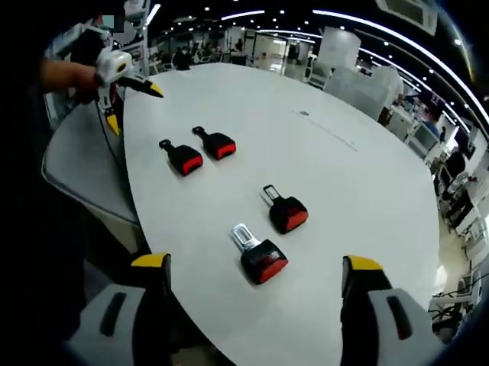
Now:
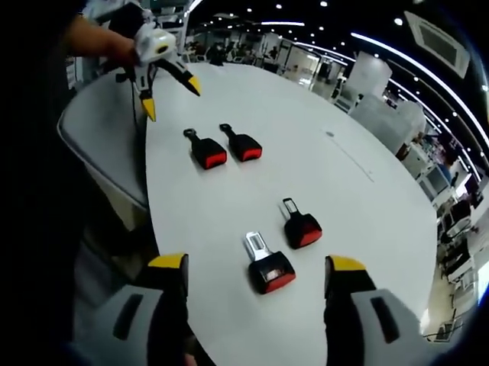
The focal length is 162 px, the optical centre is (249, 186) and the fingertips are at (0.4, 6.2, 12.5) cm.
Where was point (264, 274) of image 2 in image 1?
[256, 264]
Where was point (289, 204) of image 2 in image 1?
[271, 191]
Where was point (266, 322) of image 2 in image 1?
[267, 312]
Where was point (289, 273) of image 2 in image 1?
[281, 259]
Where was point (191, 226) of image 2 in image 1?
[179, 230]
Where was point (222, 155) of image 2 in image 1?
[198, 159]
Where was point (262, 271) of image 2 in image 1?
[253, 261]
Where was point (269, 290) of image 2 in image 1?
[264, 280]
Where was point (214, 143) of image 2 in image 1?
[188, 149]
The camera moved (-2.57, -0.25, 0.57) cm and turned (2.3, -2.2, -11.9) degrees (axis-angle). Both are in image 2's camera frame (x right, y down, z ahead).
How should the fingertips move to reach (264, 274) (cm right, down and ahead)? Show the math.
Match in image 1: (256, 264)
Lens distortion: too large to triangulate
Depth by eye ≈ 17.1 cm
Right of the camera ≈ 1.8 cm
Down from the camera ≈ 10.4 cm
Offset = (right, down, depth) - fingertips = (1.8, 10.4, 17.1) - (0.4, 6.2, 12.5) = (1.4, 4.2, 4.6) cm
Between the fingers? no
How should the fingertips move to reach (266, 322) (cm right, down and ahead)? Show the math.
Match in image 1: (267, 312)
Lens distortion: too large to triangulate
Depth by eye ≈ 15.1 cm
Right of the camera ≈ 2.1 cm
Down from the camera ≈ 17.2 cm
Offset = (right, down, depth) - fingertips = (2.1, 17.2, 15.1) - (0.4, 6.2, 12.5) = (1.7, 11.0, 2.6) cm
Between the fingers? no
